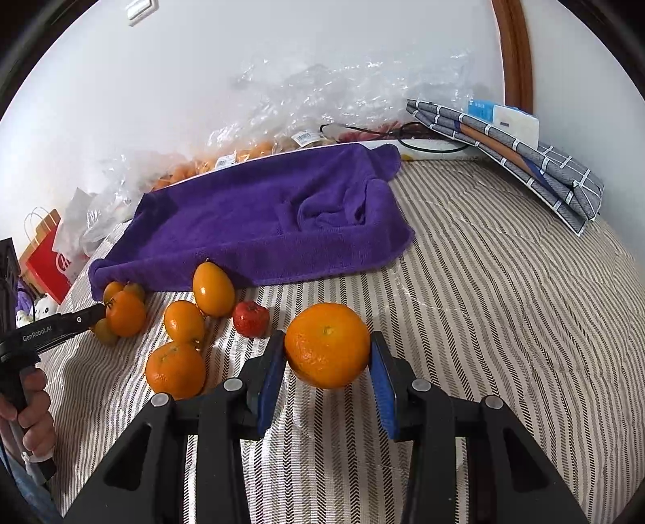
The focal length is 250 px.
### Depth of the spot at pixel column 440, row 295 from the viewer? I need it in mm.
The depth is 155 mm.

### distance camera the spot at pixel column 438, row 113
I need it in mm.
It's roughly 283 mm from the lens.

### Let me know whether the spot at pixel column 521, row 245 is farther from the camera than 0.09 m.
Yes.

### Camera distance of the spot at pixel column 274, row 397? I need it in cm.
Somewhere near 7.9 cm.

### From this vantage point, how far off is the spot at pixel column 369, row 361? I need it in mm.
It's 103 mm away.

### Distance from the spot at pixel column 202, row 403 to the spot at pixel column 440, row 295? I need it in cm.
15.2 cm or so.

